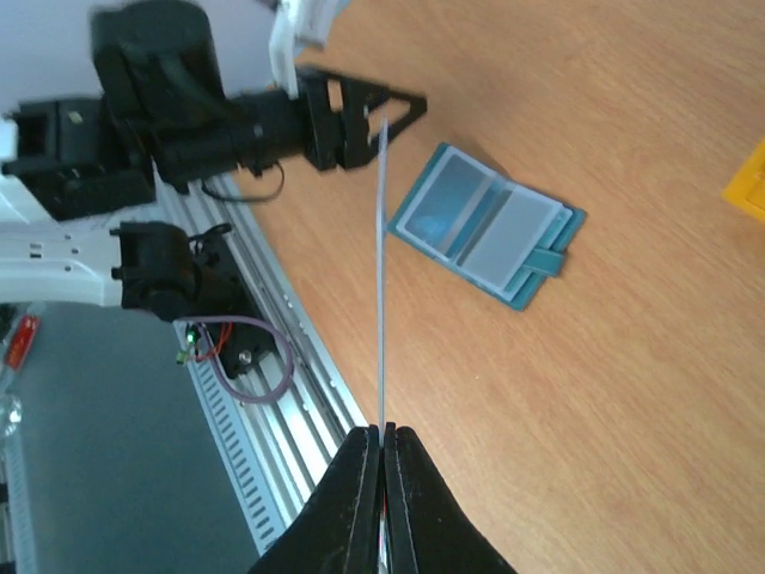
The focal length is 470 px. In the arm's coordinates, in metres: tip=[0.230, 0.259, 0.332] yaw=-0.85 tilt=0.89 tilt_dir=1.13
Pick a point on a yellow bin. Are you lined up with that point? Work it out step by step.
Yellow bin: at (745, 191)
Spot straight below the gripper: (565, 451)
Gap right in the image ≈ 0.144 m
Gap up in the image ≈ 0.170 m
Image right, in the arm's axes = (cos(yaw), sin(yaw)) = (cos(-0.85), sin(-0.85)) = (0.660, -0.751)
Image up, in the arm's axes = (-sin(yaw), cos(yaw)) = (0.751, 0.660)
Move = gap right × image right + gap up × image up = 0.144 × (0.660, -0.751) + 0.170 × (0.751, 0.660) = (0.223, 0.004) m
Target = tip + move = (0.230, 0.259) + (0.223, 0.004) = (0.453, 0.263) m
Length of the move = √(0.223² + 0.004²) = 0.223 m
Lined up (within 0.02 m)? 0.223 ≥ 0.02, so no
